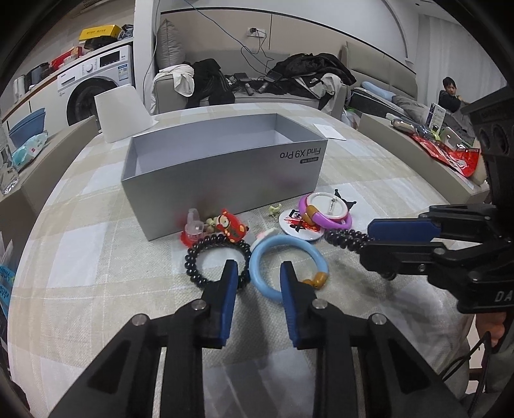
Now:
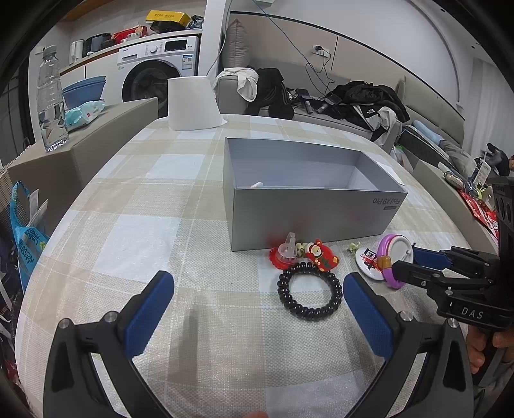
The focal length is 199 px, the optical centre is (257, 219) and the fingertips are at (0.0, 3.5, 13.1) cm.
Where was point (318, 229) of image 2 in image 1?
[230, 200]
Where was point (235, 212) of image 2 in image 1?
[132, 202]
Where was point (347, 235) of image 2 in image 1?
[268, 200]
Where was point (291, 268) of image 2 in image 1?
[197, 244]
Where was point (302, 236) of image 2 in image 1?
[213, 211]
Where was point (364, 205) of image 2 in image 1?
[272, 162]
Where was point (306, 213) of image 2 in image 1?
[207, 186]
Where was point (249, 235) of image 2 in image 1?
[158, 222]
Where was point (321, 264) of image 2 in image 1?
[230, 235]
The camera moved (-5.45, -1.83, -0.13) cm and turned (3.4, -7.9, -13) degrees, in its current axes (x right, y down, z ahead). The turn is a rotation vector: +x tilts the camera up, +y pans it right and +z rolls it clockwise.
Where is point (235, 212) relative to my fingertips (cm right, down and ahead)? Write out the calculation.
In image 1: (132, 202)
Lens distortion: too large to triangulate
Depth by eye ≈ 13.6 cm
Right of the camera = (x - centre x) · depth / focal length = (235 - 257) · 13.6 / 199 = -1.5 cm
Down from the camera = (y - centre y) · depth / focal length = (212 - 219) · 13.6 / 199 = -0.5 cm
From the fingertips = (right, down, depth) - fingertips = (-1.5, -0.5, 13.6) - (0.0, 3.5, 13.1) = (-1.5, -4.0, 0.5) cm
Is that point where the fingertips would close? no
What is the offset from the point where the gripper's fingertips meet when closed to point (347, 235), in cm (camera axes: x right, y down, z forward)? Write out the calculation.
In image 1: (268, 200)
Lens distortion: too large to triangulate
Depth by eye ≈ 18.8 cm
Right of the camera ≈ 9.2 cm
Down from the camera ≈ 1.7 cm
From the fingertips = (right, down, depth) - fingertips = (9.2, 1.7, 18.8) - (0.0, 3.5, 13.1) = (9.2, -1.8, 5.7) cm
Is that point where the fingertips would close? no
